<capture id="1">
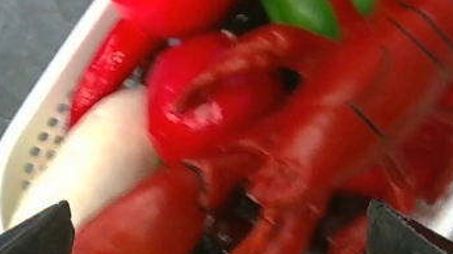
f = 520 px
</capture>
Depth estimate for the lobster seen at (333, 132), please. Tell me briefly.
I'd estimate 21.0 cm.
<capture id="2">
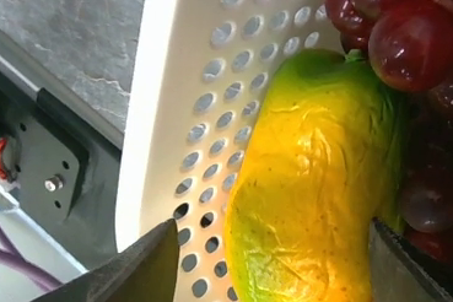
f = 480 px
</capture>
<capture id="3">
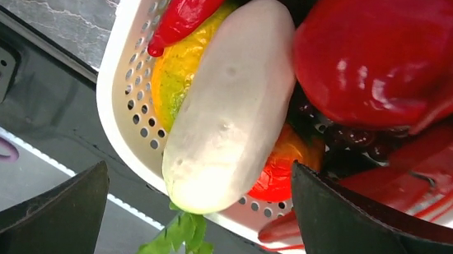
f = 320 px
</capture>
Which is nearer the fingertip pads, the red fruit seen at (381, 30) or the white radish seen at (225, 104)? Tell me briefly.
It would be the white radish.
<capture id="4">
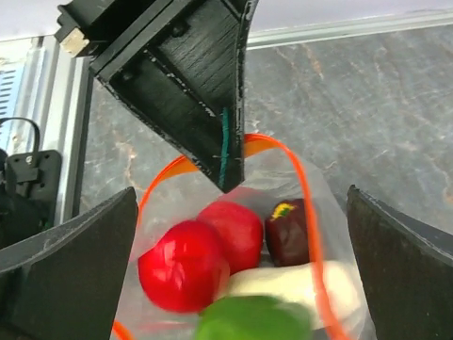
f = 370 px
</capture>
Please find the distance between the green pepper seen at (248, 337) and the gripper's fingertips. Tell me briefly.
11.6 cm from the fingertips.
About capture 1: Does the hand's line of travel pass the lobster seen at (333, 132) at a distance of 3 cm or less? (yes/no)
no
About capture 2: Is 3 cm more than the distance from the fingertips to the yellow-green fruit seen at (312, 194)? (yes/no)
yes
